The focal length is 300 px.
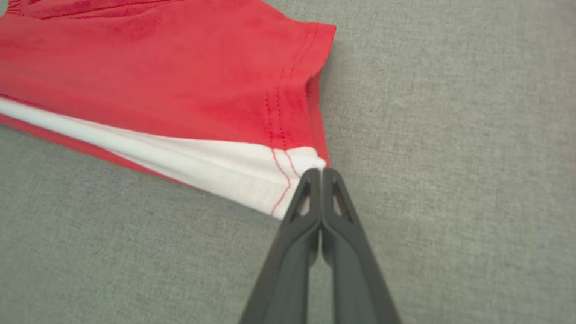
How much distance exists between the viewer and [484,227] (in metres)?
0.135

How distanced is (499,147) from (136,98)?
0.718 ft

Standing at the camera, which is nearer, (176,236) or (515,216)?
(515,216)

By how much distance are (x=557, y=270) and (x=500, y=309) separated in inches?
1.31

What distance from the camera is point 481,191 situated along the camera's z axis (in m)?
0.141

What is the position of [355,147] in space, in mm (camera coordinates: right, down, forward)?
(39, -9, 166)

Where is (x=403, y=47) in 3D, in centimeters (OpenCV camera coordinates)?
(7.7, -7.7, 18.9)

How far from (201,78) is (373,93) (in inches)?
4.37

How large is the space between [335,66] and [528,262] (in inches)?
6.07

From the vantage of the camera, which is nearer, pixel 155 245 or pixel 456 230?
pixel 456 230

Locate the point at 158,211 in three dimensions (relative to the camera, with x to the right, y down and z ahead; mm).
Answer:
(-74, 29, 182)

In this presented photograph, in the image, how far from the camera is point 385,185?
0.505 feet

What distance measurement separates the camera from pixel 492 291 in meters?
0.125

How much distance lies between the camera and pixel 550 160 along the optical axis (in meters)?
0.139

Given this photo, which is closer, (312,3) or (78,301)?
(78,301)

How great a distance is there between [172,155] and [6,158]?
0.500ft

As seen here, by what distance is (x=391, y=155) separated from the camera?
159 millimetres

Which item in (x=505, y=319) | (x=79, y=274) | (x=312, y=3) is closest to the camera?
(x=505, y=319)

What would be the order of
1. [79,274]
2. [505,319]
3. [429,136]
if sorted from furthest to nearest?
[79,274] > [429,136] > [505,319]

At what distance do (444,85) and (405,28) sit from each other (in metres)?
0.055

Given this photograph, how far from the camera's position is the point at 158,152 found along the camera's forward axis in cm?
17.9

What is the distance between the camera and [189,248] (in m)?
0.169

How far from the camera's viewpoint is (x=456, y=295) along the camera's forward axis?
0.421 ft
